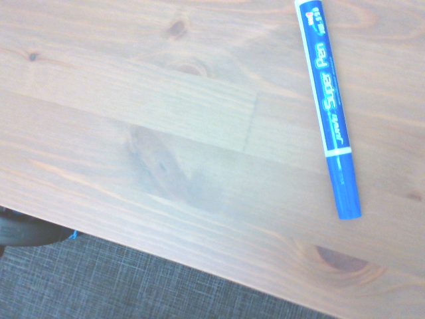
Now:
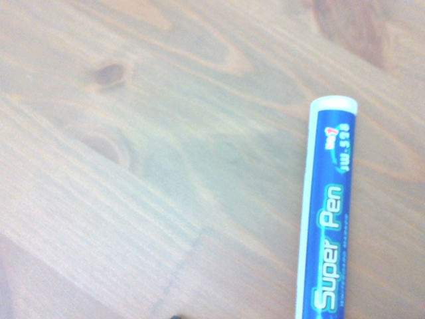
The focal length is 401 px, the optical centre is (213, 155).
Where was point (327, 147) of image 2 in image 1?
[309, 24]
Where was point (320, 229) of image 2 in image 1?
[318, 69]
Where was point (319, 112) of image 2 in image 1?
[300, 6]
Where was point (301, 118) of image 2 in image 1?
[292, 12]
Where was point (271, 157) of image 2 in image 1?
[282, 42]
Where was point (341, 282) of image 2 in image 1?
[336, 92]
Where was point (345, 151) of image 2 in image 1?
[320, 22]
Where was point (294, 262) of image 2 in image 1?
[311, 94]
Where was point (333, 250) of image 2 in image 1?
[327, 77]
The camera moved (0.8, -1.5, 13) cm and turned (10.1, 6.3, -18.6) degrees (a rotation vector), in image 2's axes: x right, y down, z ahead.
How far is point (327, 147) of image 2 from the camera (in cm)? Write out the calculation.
Same point in image 1: (309, 24)
Lens distortion: small
With the camera's turn undone = (309, 24) rotated by (-10.1, -6.3, 18.6) degrees = (285, 128)
Shift in x = 285 - 327 = -42 px
Pixels from centre = 285 - 213 = 72 px
Depth = (focal length * move right - pixels from centre * move ahead) / shift = (401 * 0.8 - 72 * 13) / (-42) = (320.8 - 936) / (-42) = -615.2 / (-42) = 14.6 cm
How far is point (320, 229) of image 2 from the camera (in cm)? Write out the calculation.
Same point in image 1: (318, 69)
Lens distortion: small
With the camera's turn undone = (318, 69) rotated by (-10.1, -6.3, 18.6) degrees = (281, 170)
Shift in y = 170 - 229 = -59 px
Pixels from centre = 170 - 155 = 15 px
Depth = (focal length * move down - pixels from centre * move ahead) / shift = (401 * (-1.5) - 15 * 13) / (-59) = (-601.5 - 195) / (-59) = -796.5 / (-59) = 13.5 cm
